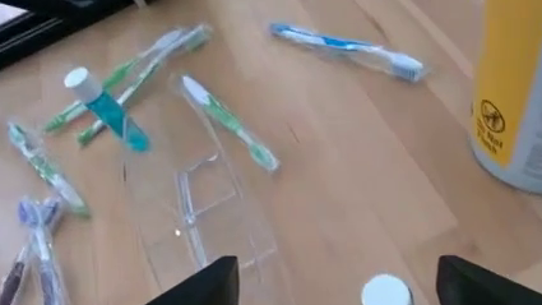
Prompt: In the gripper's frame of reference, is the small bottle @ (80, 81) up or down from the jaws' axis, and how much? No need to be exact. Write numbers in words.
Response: Three centimetres up.

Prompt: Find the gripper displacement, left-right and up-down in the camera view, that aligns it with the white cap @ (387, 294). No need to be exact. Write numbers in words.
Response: Three centimetres right, then five centimetres down.

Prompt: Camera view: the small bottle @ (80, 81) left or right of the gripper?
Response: Left.

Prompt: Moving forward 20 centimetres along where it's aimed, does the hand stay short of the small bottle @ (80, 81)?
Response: Yes.

